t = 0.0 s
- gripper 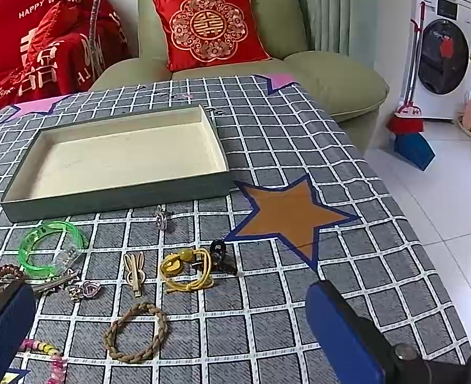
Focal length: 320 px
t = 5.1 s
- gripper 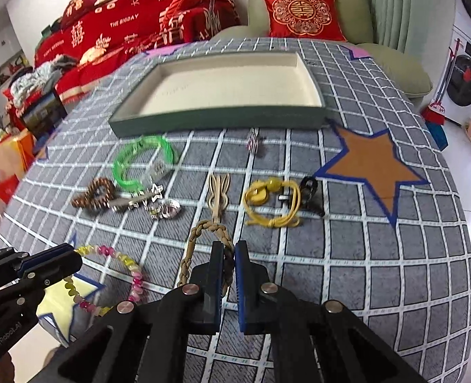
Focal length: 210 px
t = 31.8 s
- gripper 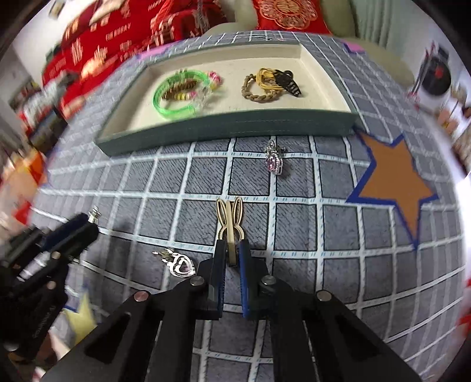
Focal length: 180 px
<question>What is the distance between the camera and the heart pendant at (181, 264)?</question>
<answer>130 millimetres.</answer>
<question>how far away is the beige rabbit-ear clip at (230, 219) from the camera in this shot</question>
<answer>138 millimetres.</answer>
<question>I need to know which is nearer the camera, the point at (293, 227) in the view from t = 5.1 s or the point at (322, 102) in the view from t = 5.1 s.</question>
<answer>The point at (293, 227) in the view from t = 5.1 s.</answer>
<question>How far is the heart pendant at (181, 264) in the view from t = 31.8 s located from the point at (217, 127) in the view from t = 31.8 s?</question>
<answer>122 millimetres.</answer>
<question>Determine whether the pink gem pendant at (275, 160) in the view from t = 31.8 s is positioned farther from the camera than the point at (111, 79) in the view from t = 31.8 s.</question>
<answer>No.</answer>
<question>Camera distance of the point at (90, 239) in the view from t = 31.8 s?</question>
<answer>115 millimetres.</answer>
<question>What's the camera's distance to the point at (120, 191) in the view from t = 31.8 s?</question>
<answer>170 millimetres.</answer>
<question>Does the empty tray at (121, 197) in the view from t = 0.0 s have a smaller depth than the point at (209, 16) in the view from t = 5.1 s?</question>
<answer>Yes.</answer>
